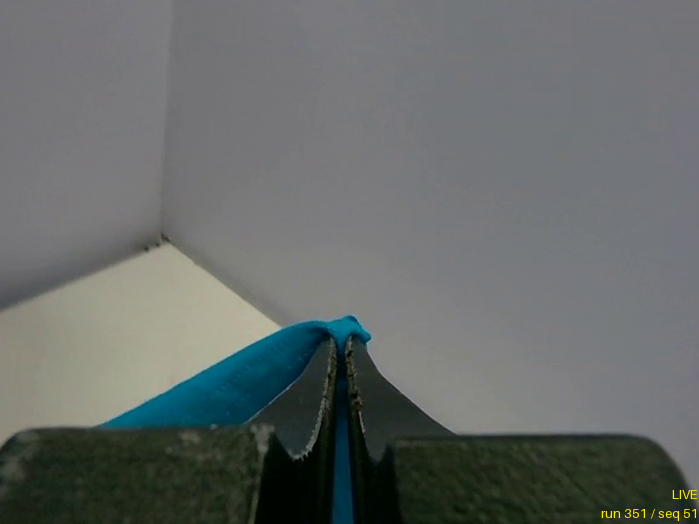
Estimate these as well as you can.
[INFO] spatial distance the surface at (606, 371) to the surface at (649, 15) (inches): 17.3
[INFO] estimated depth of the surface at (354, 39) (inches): 26.8
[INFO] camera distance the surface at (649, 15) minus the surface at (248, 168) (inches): -15.3
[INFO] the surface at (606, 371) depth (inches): 25.9
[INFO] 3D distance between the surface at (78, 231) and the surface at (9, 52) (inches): 13.8
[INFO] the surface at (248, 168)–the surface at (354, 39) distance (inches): 12.3
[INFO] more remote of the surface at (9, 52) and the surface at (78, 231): surface at (78, 231)
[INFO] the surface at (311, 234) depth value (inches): 33.7
